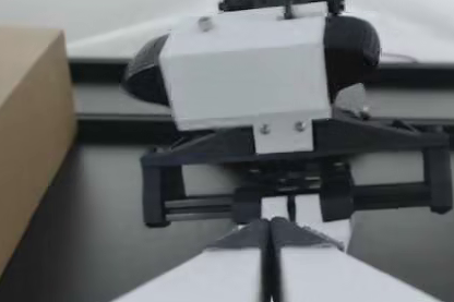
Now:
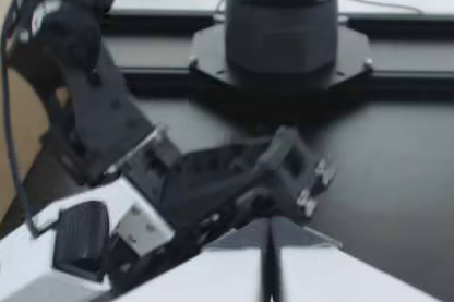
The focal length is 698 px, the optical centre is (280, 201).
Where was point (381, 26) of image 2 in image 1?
[377, 75]
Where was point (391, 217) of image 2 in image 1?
[390, 261]
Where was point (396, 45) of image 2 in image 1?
[393, 92]
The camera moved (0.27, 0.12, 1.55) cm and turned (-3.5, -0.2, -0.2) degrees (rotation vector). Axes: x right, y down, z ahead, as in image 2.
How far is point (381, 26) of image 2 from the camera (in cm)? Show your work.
Same point in image 1: (377, 75)
Lens distortion: small
With the camera's turn undone = (377, 75) rotated by (3.5, 0.2, 0.2) degrees = (381, 31)
Parallax in y = 31 - 26 = 5 px, too small to triangulate
Estimated depth ~ 88.5 cm
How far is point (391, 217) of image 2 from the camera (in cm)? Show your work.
Same point in image 1: (390, 261)
Lens distortion: small
With the camera's turn undone = (390, 261) rotated by (3.5, 0.2, 0.2) degrees = (392, 219)
Parallax in y = 219 - 217 = 2 px, too small to triangulate
Estimated depth ~ 58.0 cm
